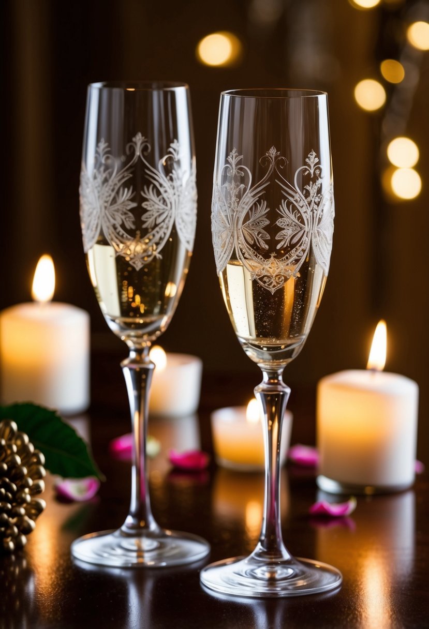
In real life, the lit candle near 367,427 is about 9.6 cm long.
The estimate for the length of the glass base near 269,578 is 6.4 cm.
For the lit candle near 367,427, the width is 5.6 cm.
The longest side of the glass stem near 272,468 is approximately 8.5 cm.
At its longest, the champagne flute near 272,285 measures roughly 22.0 cm.
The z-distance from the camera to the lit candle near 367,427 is 84.5 cm.
